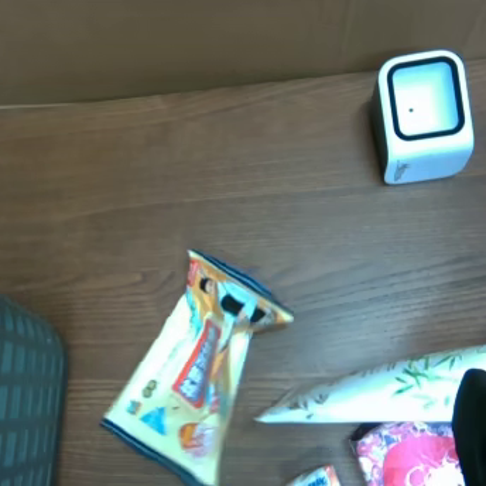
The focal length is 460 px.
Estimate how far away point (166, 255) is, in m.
0.565
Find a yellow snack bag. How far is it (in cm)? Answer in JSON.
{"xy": [170, 410], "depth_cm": 46.9}
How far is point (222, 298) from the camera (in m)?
0.480
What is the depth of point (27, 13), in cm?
53.9
